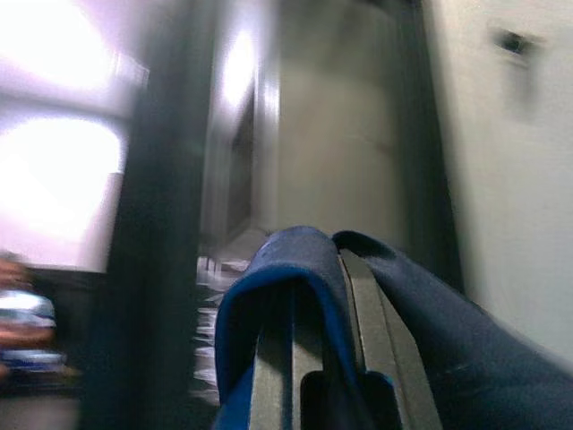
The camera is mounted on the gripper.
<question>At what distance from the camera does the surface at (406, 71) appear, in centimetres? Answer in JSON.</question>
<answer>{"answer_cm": 85.3}</answer>
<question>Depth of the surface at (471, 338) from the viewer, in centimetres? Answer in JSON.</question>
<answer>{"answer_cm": 8.8}</answer>
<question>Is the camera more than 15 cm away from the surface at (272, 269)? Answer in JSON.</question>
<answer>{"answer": false}</answer>
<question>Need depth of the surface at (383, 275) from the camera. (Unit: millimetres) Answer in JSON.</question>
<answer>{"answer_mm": 96}</answer>
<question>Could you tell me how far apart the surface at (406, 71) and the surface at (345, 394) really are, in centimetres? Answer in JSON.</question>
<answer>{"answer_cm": 90.8}</answer>
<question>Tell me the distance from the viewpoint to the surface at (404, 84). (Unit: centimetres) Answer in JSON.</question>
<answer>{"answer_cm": 85.3}</answer>
